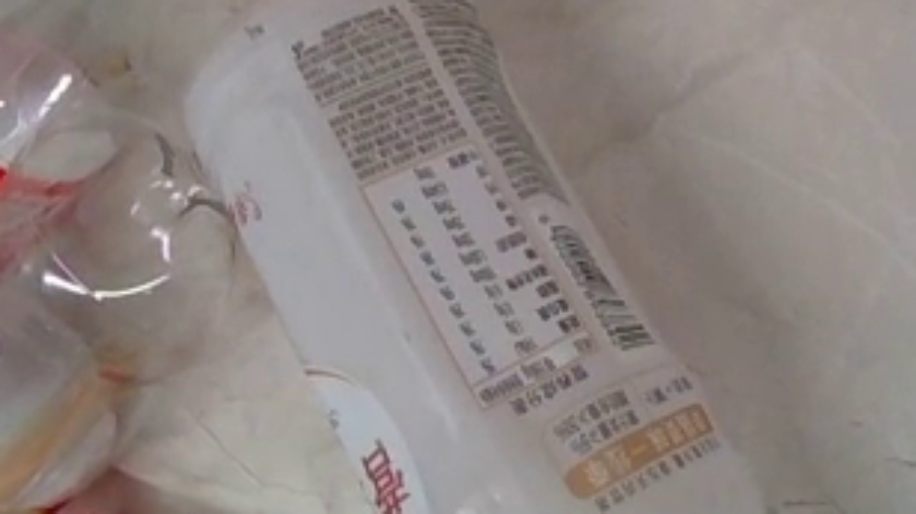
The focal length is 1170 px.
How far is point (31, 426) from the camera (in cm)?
29.1
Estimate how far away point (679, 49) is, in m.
0.263
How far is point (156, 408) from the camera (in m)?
0.332
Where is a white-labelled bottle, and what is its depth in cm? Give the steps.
Location: (498, 366)
Opposite edges: (375, 510), (686, 360)
Apparent size = √((686 − 375)² + (510 − 360)²) = 345 px
True size ≈ 6.4 cm
Distance from the camera = focal length × true size / apparent size = 1170 × 6.4 / 345 = 21.7 cm
